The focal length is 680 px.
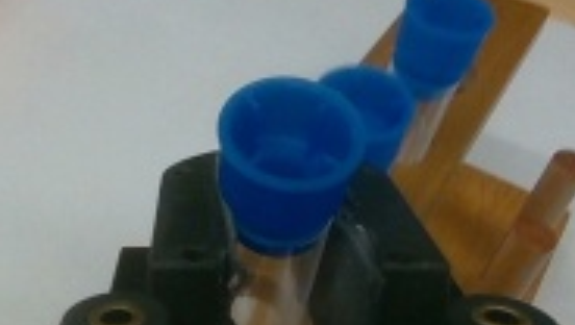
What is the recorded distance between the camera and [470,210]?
9.58 inches

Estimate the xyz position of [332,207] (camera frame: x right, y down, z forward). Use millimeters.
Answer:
(5, 5, 79)

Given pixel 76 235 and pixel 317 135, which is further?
pixel 76 235

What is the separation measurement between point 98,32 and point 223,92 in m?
0.074

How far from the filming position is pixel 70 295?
0.223 metres

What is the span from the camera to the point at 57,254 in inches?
9.19

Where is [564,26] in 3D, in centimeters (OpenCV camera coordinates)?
(13.3, -6.6, 35.1)

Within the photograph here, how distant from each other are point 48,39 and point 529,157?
0.725ft

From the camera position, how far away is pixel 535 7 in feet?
0.682

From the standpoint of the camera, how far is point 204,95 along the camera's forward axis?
29.7 centimetres

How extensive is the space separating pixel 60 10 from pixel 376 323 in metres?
0.298

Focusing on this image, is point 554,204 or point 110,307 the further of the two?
point 554,204

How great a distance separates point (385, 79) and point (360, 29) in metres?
0.251

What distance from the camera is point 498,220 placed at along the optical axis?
0.242 m

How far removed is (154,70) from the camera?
30.6cm

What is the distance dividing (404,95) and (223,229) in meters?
0.030

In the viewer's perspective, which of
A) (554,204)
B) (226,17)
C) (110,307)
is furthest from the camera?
(226,17)

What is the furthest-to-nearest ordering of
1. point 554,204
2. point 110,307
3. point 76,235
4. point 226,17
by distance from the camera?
point 226,17
point 76,235
point 554,204
point 110,307

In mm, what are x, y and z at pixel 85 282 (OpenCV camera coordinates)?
(-70, 41, 227)

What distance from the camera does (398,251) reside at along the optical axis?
7.8 cm

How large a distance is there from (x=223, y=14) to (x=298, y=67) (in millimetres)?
53

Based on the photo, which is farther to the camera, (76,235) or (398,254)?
(76,235)

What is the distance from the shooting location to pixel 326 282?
0.089 m
